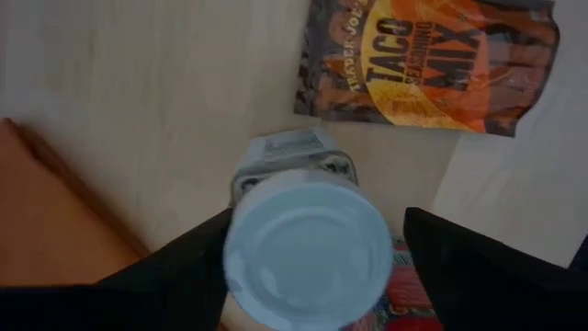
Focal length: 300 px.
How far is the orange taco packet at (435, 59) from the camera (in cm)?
14.9
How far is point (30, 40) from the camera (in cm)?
15.3
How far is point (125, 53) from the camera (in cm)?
15.7
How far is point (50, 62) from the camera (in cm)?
15.6
